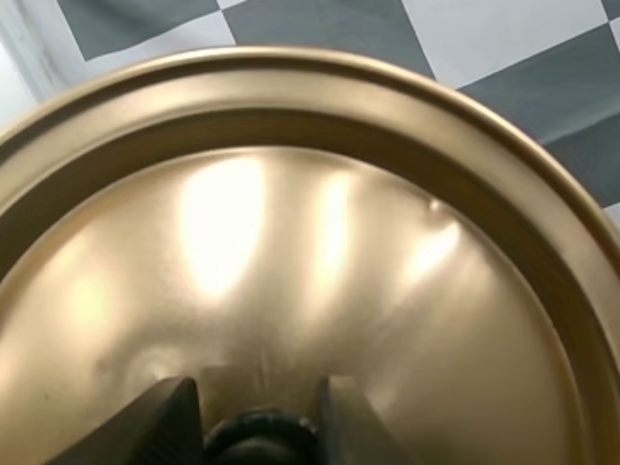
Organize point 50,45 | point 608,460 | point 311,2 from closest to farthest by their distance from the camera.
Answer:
point 608,460 → point 311,2 → point 50,45

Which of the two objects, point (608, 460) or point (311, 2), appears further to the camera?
point (311, 2)

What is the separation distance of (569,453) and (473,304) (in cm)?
3.8

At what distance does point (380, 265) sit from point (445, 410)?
0.112 feet

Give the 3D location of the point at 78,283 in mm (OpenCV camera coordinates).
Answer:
(-51, 11, 148)

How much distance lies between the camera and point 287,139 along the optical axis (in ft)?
0.496

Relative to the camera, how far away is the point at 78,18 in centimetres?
66.5

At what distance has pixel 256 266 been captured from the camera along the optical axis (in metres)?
0.146

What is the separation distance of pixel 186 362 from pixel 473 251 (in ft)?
0.220

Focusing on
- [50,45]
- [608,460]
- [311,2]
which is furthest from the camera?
[50,45]

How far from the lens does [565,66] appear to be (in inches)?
23.43

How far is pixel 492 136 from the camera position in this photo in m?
0.144

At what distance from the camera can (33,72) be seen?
669 mm

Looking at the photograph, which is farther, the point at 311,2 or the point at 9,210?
the point at 311,2

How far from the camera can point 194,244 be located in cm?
14.8

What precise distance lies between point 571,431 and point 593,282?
33 mm

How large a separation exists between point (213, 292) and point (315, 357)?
1.02 inches

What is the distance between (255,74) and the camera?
148mm

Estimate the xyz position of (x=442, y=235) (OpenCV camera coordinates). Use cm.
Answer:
(2.9, 0.1, 14.8)

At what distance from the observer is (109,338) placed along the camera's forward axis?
0.146 meters

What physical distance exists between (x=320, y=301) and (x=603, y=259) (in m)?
0.061

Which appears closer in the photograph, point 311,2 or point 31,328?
point 31,328

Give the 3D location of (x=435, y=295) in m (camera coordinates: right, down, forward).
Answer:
(0.027, 0.014, 0.145)
